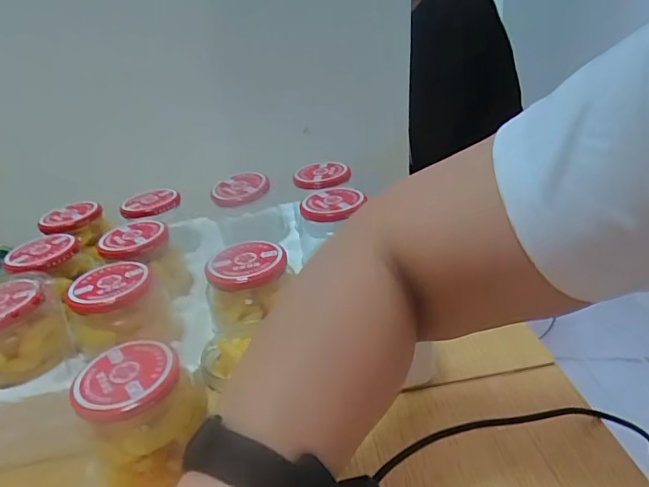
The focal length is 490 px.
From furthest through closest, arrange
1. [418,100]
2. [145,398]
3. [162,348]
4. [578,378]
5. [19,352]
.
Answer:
[418,100] > [578,378] > [19,352] > [162,348] > [145,398]

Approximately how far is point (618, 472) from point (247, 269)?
318 millimetres

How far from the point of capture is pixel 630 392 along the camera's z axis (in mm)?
438

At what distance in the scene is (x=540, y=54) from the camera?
2.891 ft

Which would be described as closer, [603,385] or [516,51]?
[603,385]

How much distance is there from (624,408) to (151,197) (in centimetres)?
54.6

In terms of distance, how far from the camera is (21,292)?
421mm

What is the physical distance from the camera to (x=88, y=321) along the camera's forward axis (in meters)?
0.409

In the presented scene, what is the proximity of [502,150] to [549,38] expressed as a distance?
2.502 ft

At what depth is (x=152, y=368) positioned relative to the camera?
33.6 cm

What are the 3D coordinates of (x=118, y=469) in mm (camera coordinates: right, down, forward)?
(-138, 152, 327)

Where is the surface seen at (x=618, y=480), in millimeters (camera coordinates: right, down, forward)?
(209, 169, 345)

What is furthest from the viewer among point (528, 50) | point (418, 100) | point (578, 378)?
point (528, 50)

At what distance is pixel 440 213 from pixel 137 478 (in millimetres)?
267

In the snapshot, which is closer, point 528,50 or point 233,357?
point 233,357

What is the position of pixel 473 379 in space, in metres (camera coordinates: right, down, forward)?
(0.139, 0.126, 0.451)

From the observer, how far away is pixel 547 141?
0.229 meters

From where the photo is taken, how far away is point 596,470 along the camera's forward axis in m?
0.354

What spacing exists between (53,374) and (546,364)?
0.437 m

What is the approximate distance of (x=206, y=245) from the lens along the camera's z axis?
639 millimetres

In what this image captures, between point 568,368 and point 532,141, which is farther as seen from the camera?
point 568,368

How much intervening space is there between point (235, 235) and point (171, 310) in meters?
0.168

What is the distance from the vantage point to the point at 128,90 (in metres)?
0.577
